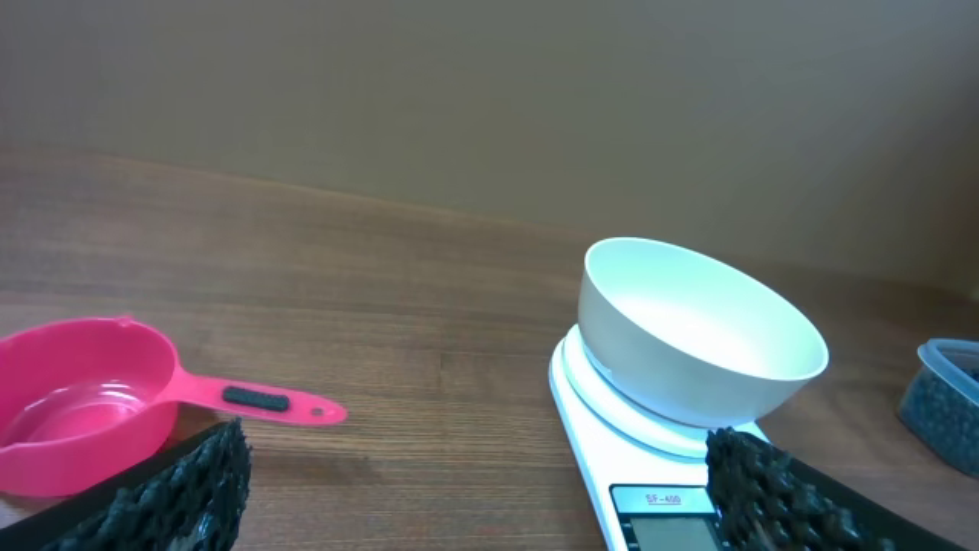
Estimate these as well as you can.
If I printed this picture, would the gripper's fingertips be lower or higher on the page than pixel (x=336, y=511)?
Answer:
Higher
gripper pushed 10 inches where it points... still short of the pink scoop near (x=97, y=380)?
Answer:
Nope
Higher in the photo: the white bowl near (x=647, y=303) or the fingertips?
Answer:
The white bowl near (x=647, y=303)
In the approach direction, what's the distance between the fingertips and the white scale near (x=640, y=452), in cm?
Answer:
16.2 centimetres
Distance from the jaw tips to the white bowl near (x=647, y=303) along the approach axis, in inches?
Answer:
11.5 inches
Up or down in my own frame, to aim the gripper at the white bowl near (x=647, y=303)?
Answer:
Down
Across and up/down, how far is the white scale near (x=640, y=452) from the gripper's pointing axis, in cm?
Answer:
Right: 9.5 centimetres, down: 16.5 centimetres
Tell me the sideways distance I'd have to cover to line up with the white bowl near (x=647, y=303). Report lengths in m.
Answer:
Right: 0.131 metres
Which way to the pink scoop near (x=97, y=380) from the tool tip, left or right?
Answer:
Left
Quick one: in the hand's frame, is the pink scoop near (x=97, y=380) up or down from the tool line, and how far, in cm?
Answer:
Down: 10.1 centimetres
